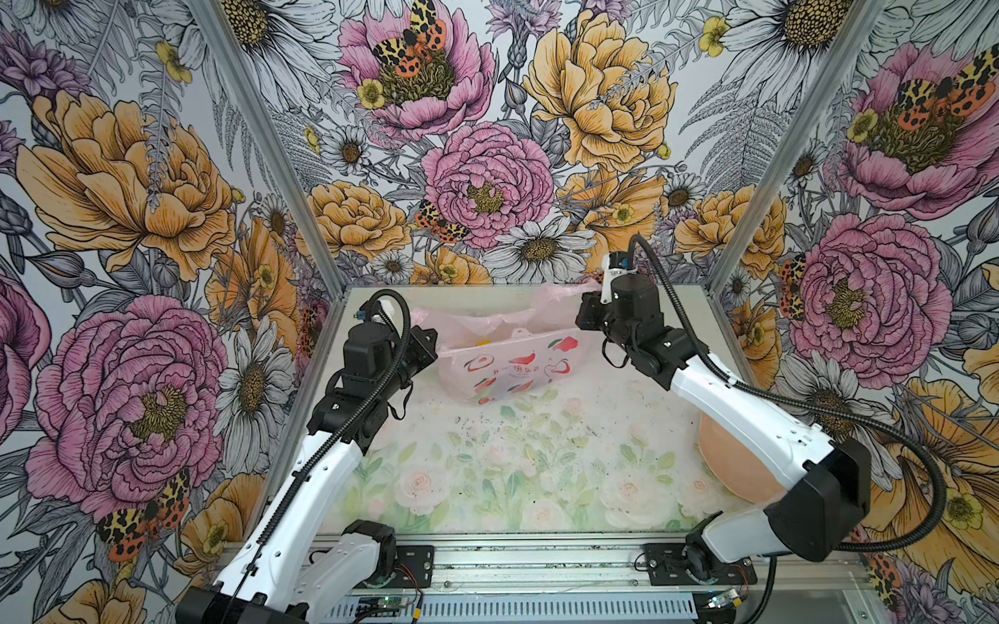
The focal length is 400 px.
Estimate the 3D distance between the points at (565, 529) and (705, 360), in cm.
48.8
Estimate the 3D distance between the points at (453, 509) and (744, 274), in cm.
99.9
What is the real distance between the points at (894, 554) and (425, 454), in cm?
90.2
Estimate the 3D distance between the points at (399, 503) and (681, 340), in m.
0.65
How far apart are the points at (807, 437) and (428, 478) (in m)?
0.70
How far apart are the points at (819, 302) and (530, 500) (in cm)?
75.9
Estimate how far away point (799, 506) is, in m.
0.43
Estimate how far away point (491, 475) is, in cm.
87.8
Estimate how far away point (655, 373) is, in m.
0.56
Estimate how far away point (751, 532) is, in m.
0.55
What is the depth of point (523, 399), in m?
0.98
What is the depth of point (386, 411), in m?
0.57
